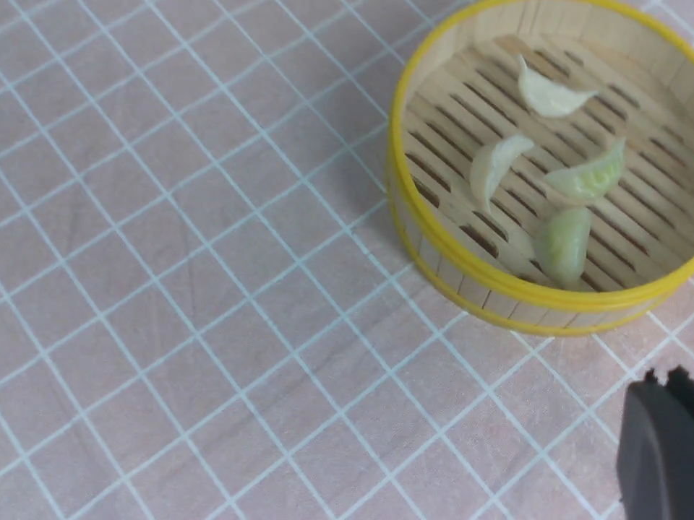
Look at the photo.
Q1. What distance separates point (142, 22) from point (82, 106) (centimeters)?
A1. 8.5 centimetres

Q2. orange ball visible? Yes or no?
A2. no

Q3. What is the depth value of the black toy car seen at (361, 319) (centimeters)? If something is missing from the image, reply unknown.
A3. unknown

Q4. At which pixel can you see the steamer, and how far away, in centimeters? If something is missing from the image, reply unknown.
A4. (565, 297), 36.4 centimetres

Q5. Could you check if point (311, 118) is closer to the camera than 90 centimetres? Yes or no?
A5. yes

